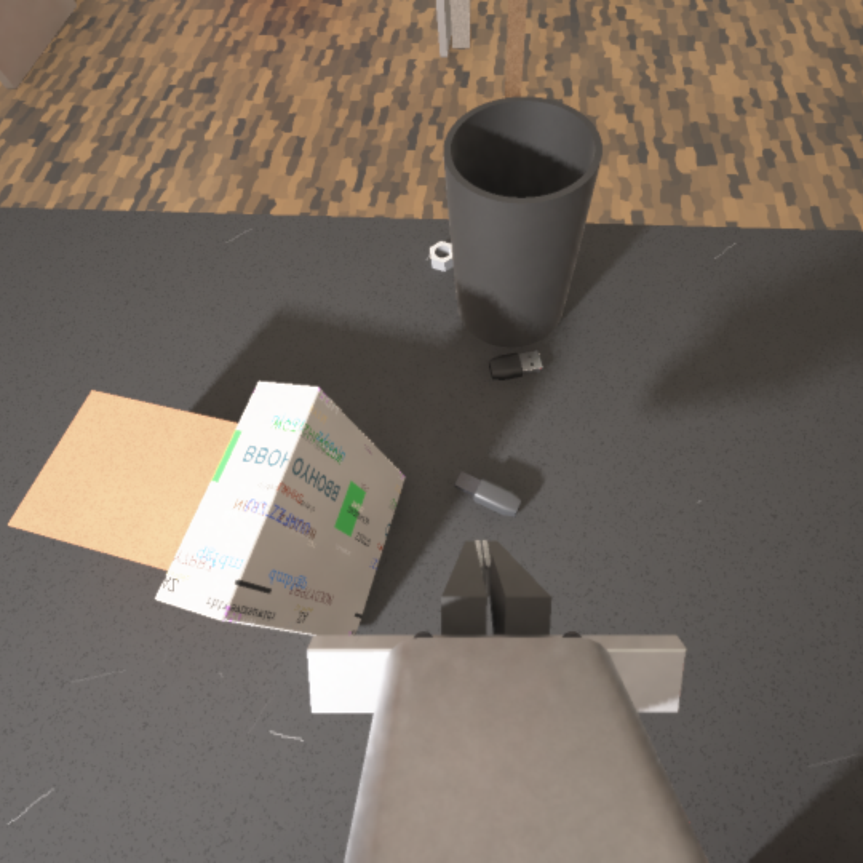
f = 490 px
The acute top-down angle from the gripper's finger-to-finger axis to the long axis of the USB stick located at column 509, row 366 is 10°.
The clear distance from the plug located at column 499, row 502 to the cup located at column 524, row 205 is 0.086 m.
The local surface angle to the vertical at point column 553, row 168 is 0°.
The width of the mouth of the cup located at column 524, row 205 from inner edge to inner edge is 0.062 m.
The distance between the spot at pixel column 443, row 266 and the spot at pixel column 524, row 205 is 0.124 m.
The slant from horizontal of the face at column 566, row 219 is 90°.
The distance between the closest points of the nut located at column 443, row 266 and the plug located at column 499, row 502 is 0.143 m.
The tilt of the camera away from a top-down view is 25°.
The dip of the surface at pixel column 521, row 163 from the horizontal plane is 90°.
